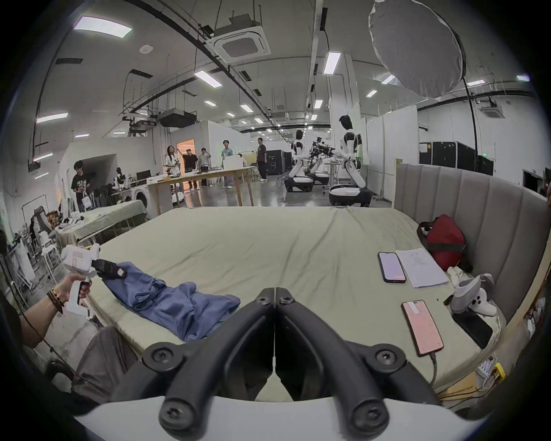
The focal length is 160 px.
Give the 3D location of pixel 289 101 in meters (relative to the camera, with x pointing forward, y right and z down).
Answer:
(7.377, 0.773, -6.559)

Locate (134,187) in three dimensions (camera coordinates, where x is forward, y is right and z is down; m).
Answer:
(2.243, -2.631, -0.626)

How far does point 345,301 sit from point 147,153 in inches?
350.27

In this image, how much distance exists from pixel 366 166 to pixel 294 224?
12.415 ft

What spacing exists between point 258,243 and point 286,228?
198 mm

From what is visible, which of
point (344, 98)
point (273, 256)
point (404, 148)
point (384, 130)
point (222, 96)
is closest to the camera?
point (273, 256)

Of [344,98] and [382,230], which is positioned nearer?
[382,230]

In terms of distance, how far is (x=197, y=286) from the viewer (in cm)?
43.8

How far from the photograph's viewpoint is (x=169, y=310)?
29.7 cm

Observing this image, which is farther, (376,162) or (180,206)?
(180,206)

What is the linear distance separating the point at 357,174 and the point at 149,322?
282.4 centimetres

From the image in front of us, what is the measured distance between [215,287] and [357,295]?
0.405 metres

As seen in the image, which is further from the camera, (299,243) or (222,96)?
(222,96)

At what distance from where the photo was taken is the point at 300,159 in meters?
3.737

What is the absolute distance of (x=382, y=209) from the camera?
39.36 inches

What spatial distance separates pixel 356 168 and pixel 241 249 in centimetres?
243.6

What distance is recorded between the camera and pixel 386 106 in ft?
19.009

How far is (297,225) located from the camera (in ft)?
2.810

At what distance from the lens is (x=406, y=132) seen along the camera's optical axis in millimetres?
1816

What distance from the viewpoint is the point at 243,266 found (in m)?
0.541

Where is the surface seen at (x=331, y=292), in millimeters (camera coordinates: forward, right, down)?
(398, 151, 195)

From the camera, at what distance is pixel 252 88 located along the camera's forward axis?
675.3 cm

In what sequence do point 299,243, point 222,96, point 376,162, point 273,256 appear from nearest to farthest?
point 273,256 → point 299,243 → point 376,162 → point 222,96
